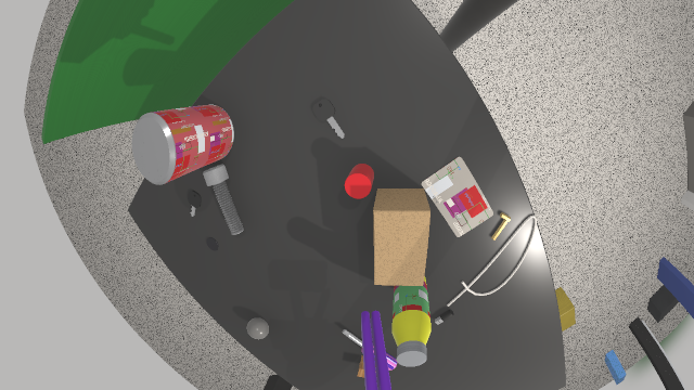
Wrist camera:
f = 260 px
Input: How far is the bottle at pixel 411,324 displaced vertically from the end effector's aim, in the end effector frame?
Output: 101 mm down
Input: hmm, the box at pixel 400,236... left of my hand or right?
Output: right
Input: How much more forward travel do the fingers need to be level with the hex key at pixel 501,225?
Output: 152 mm
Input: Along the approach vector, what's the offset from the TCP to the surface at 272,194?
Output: 207 mm
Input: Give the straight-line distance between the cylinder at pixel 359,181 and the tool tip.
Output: 148 mm
